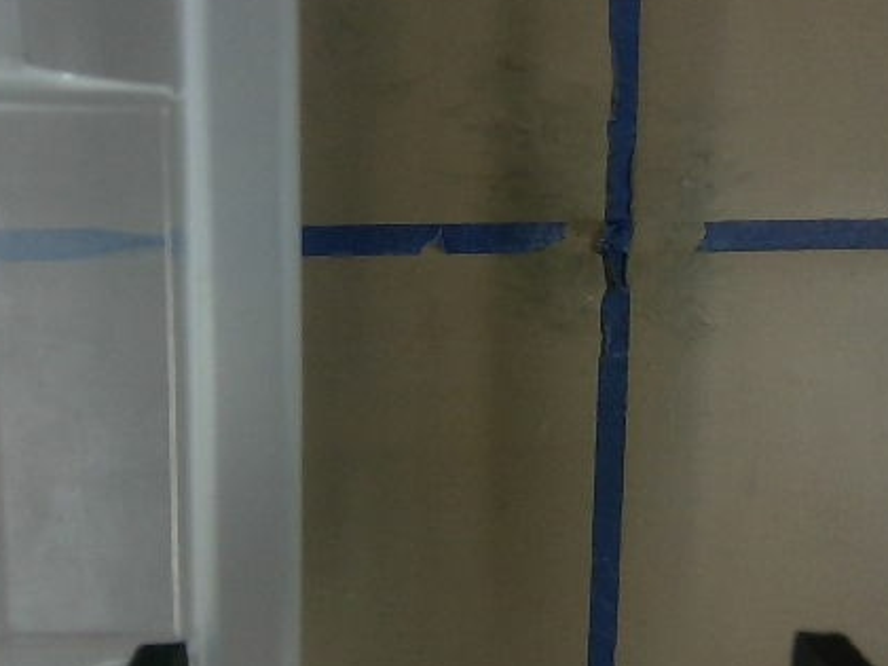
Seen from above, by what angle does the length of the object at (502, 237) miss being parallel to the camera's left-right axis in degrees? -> Approx. 1 degree
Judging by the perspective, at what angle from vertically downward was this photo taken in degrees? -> Approx. 13 degrees
